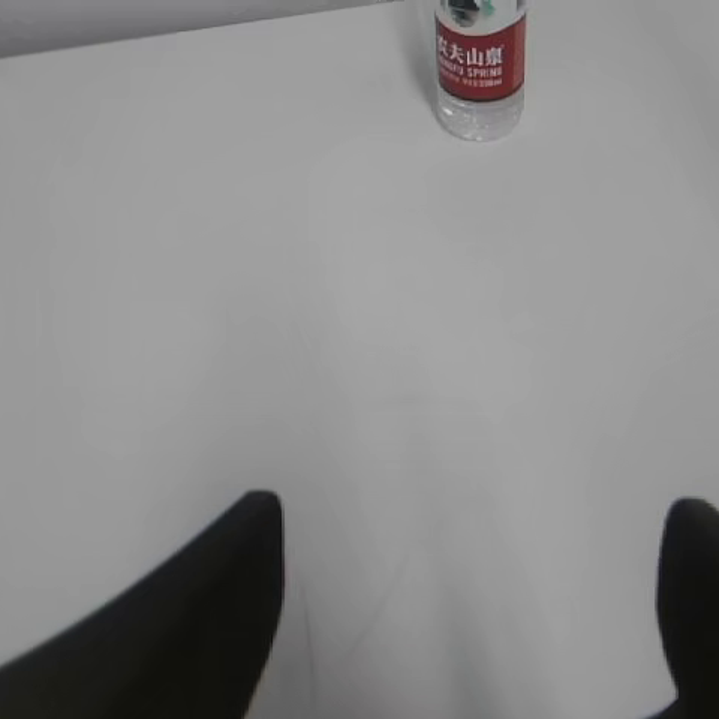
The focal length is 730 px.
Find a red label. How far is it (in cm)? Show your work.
Pixel: (480, 66)
Edges: (438, 61), (523, 58)
Apparent size = √((523 - 438)² + (61 - 58)²) = 85 px
Actual size ≈ 5.7 cm
Depth = focal length · actual size / apparent size = 730 · 5.7 / 85 = 49.0 cm
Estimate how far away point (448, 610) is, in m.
0.323
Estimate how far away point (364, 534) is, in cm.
34.7
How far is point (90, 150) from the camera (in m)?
0.541
